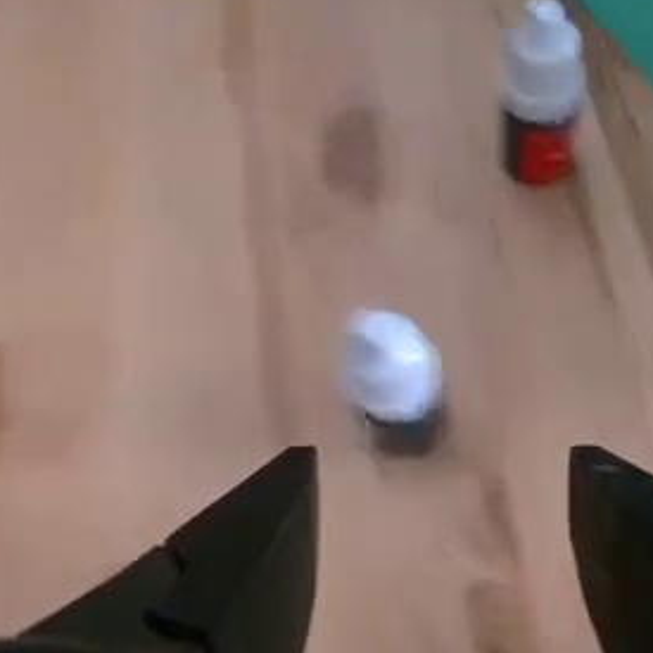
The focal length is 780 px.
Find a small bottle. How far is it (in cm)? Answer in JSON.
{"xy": [542, 84], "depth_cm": 16.9}
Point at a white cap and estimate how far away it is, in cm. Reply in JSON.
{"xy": [395, 381], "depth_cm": 14.1}
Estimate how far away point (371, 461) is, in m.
0.174
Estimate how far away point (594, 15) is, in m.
0.220
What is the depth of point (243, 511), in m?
0.082
